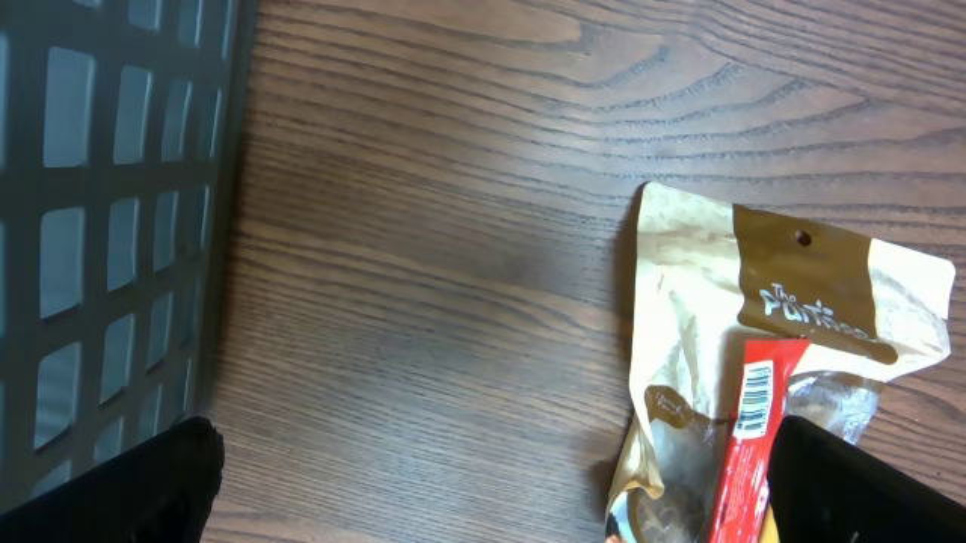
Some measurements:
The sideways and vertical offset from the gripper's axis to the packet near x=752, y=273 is 11.6 centimetres right and 2.1 centimetres down.
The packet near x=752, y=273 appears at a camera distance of 21.1 centimetres.
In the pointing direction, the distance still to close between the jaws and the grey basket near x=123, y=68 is 8.1 centimetres.
